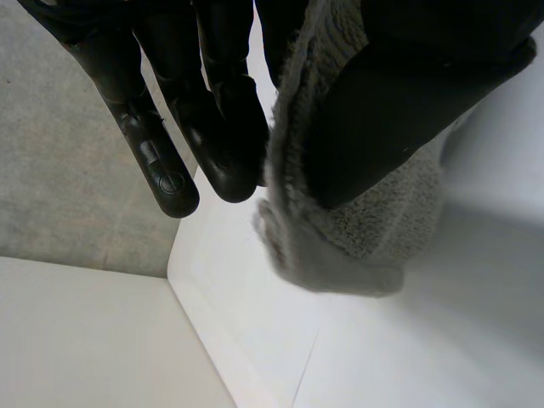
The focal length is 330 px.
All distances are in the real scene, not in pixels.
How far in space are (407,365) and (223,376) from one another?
0.308 meters

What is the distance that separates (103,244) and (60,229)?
87 millimetres

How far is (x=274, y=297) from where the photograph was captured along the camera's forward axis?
1.340 ft

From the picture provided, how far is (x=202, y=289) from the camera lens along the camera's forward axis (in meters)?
0.597

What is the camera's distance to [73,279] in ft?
2.094

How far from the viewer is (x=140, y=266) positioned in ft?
2.547

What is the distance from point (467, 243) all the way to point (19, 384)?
0.464m

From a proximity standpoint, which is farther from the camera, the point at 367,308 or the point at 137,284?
the point at 137,284

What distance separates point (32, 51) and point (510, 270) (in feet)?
2.517

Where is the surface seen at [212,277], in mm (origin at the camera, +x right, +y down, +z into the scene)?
(-104, 121, 572)

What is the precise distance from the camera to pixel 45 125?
628 millimetres

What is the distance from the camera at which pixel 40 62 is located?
0.603 metres

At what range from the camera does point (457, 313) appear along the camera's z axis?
22.5 centimetres

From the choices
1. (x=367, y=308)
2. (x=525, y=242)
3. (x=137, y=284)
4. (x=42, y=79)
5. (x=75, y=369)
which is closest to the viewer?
(x=525, y=242)

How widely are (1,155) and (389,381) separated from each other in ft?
2.366

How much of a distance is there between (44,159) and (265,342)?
0.555 metres

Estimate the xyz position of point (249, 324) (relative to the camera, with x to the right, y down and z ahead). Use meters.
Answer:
(-0.031, 0.157, 0.444)

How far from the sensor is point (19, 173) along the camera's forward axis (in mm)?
625

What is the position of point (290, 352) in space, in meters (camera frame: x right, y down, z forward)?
(0.019, 0.160, 0.365)

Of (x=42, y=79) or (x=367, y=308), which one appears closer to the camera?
(x=367, y=308)

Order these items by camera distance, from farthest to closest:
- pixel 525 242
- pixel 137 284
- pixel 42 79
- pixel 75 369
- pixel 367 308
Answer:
pixel 137 284 → pixel 42 79 → pixel 75 369 → pixel 367 308 → pixel 525 242

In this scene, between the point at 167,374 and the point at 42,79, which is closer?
the point at 167,374

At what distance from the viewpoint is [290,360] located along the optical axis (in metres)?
0.362
